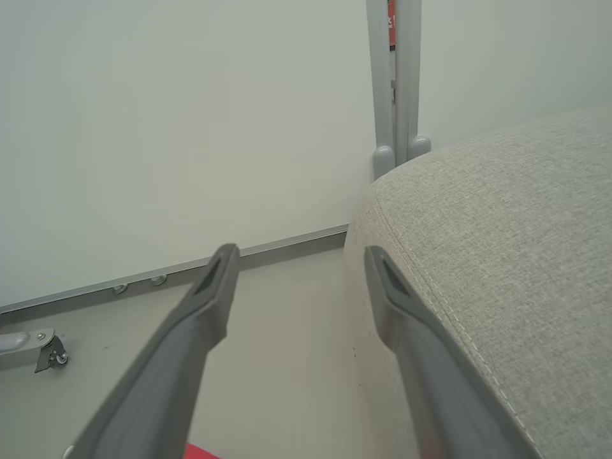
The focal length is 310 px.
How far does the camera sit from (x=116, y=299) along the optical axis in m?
0.801

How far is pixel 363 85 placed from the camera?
56.0 cm

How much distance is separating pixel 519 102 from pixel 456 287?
0.585 meters

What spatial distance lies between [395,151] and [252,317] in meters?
0.457

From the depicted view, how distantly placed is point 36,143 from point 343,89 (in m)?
0.552

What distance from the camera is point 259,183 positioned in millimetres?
634

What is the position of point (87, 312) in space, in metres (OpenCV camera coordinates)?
(-0.585, 0.221, 0.781)

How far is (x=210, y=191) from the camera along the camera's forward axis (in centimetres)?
62.7

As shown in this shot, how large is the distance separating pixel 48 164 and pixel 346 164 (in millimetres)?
563

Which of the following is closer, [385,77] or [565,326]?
[565,326]

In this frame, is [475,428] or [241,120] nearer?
[475,428]

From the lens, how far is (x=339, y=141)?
0.609 metres

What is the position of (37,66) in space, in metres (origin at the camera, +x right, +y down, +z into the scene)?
(-0.420, -0.257, 0.469)

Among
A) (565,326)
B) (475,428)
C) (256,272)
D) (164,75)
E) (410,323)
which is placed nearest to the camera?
(475,428)

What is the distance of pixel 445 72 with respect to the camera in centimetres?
56.7

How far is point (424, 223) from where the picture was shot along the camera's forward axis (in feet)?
0.829

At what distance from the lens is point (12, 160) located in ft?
1.767

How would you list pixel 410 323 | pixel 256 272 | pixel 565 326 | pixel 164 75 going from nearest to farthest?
pixel 410 323 < pixel 565 326 < pixel 164 75 < pixel 256 272

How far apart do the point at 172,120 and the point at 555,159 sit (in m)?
0.536

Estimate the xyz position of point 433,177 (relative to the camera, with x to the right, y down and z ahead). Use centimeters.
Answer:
(11.5, -4.7, 29.1)

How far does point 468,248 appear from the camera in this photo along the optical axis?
0.213m

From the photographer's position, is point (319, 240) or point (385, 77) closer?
point (385, 77)

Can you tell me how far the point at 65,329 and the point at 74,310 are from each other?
0.066 meters
